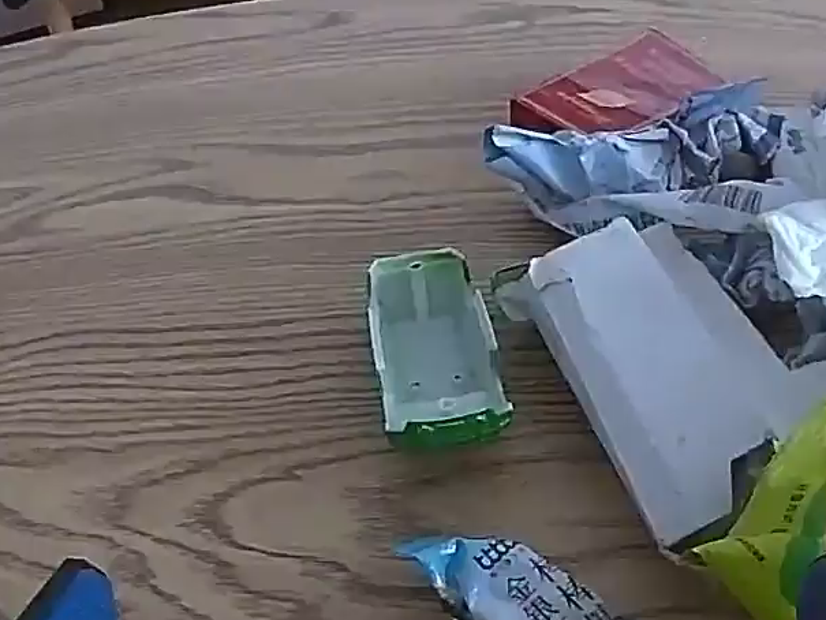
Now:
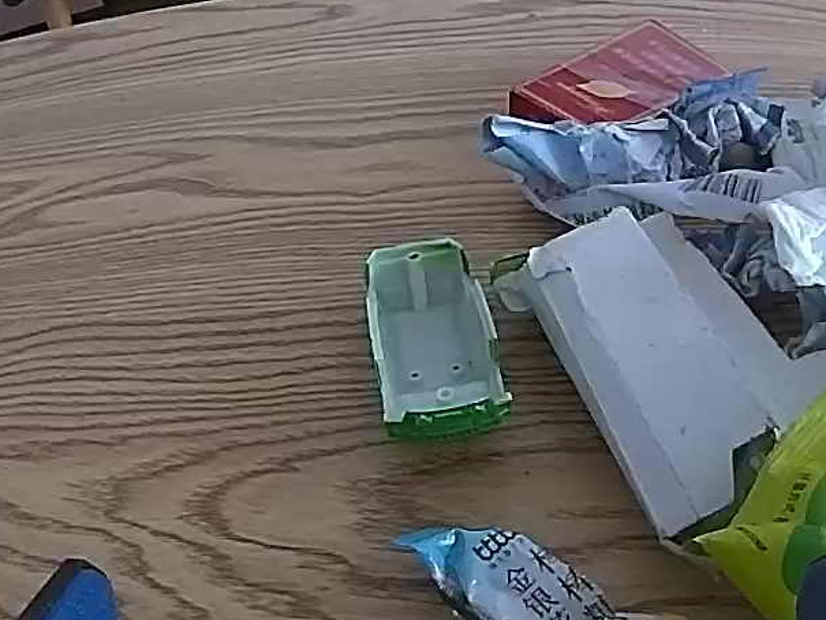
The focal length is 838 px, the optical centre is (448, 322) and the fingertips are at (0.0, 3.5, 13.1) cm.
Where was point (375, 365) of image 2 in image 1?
[377, 374]
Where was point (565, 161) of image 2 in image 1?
[566, 171]
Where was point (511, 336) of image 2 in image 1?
[512, 346]
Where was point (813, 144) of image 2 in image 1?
[812, 154]
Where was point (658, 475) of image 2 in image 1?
[657, 485]
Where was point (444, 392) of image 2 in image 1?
[445, 402]
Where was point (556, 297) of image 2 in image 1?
[557, 307]
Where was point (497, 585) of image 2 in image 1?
[498, 593]
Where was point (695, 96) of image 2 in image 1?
[696, 106]
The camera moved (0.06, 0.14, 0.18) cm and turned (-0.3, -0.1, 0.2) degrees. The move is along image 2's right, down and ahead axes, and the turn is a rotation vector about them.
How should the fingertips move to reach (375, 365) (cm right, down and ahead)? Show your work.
Same point in image 1: (377, 374)
Lens distortion: small
With the camera's turn undone = (377, 374) rotated by (0.3, 0.1, -0.2) degrees = (379, 370)
Shift in y = 370 − 365 = 5 px, too small to triangulate
Depth by eye ≈ 23.3 cm
Right of the camera = (x − centre x) × depth / focal length = (375 − 448) × 23.3 / 838 = -2.0 cm
Down from the camera = (y − centre y) × depth / focal length = (365 − 322) × 23.3 / 838 = 1.2 cm
From the fingertips = (right, down, depth) − fingertips = (-2.0, 1.2, 23.3) − (0.0, 3.5, 13.1) = (-2.0, -2.3, 10.2) cm
Between the fingers? no
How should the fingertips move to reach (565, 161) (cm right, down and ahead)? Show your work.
Same point in image 1: (566, 171)
Lens distortion: small
With the camera's turn undone = (566, 171) rotated by (0.3, 0.1, -0.2) degrees = (567, 166)
Shift in y = 166 − 161 = 5 px, too small to triangulate
Depth by eye ≈ 28.9 cm
Right of the camera = (x − centre x) × depth / focal length = (565 − 448) × 28.9 / 838 = 4.0 cm
Down from the camera = (y − centre y) × depth / focal length = (161 − 322) × 28.9 / 838 = -5.6 cm
From the fingertips = (right, down, depth) − fingertips = (4.0, -5.6, 28.9) − (0.0, 3.5, 13.1) = (4.0, -9.1, 15.8) cm
Between the fingers? no
